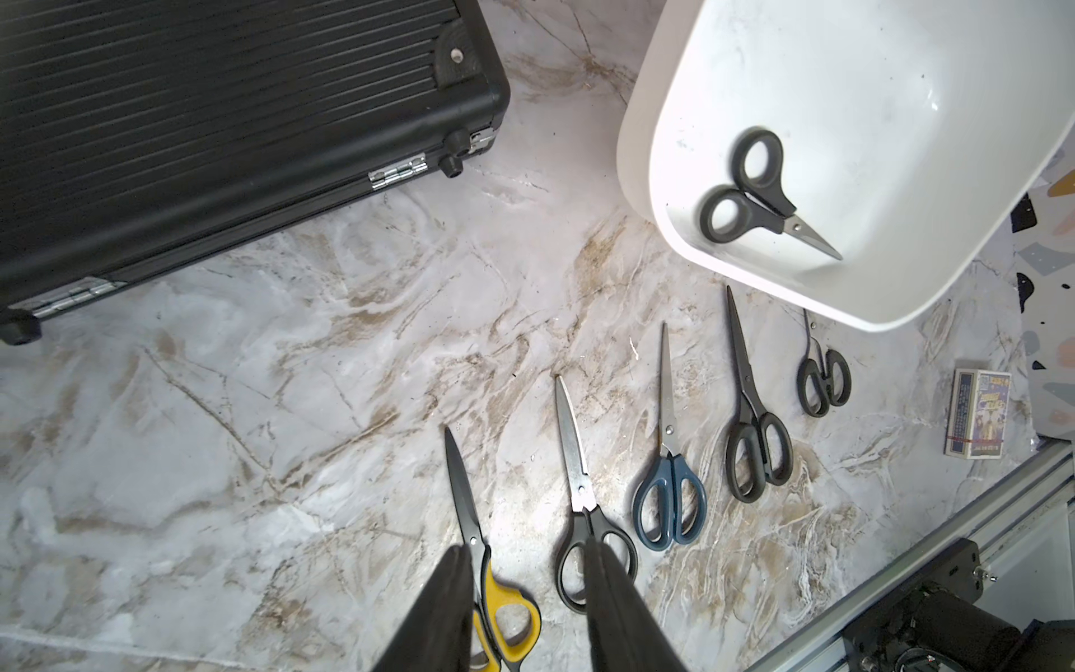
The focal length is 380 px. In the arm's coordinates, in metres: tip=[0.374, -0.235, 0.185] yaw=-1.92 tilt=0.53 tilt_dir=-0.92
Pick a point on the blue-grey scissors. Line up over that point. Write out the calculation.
Blue-grey scissors: pixel (669, 472)
Spot straight below the gripper: (457, 417)
Error right in the image ~ 0.162 m
Error up in the image ~ -0.050 m
Image right, in the arm's axes = (cos(yaw), sin(yaw)) = (cos(-1.92), sin(-1.92)) = (-0.342, -0.940)
Image up, in the arm's axes = (-sin(yaw), cos(yaw)) = (0.940, -0.342)
Move = error right * image right + error up * image up = 0.162 * (-0.342, -0.940) + (-0.050) * (0.940, -0.342) = (-0.102, -0.135) m
New position = tip + move = (0.374, -0.235) + (-0.102, -0.135) = (0.272, -0.370) m
Distance to move = sqrt((-0.102)**2 + (-0.135)**2) = 0.169 m
Lined up already (within 0.02 m)? 0.169 >= 0.02, so no
